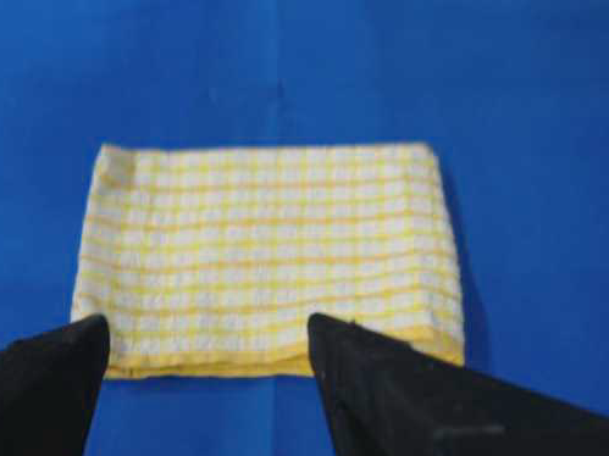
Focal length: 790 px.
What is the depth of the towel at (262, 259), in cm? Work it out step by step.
Real size ≈ 18.0 cm
Opposite edges: (78, 261), (455, 258)
Size in pixels = √((455 − 78)² + (261 − 258)²) = 377 px
Distance from the camera = focal length × real size ÷ size in pixels = 790 × 18.0 ÷ 377 = 37.7 cm
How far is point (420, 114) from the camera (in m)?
0.438
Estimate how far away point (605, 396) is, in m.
0.323
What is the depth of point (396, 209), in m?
0.388
